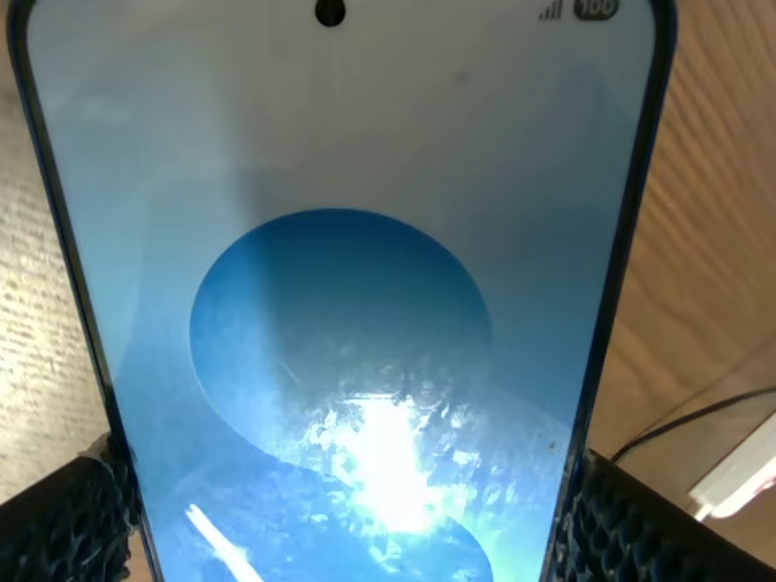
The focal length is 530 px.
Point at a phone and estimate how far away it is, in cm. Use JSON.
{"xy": [343, 168], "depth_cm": 6.7}
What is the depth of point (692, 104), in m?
0.200
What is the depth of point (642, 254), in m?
0.241
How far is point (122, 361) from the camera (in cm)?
8.1
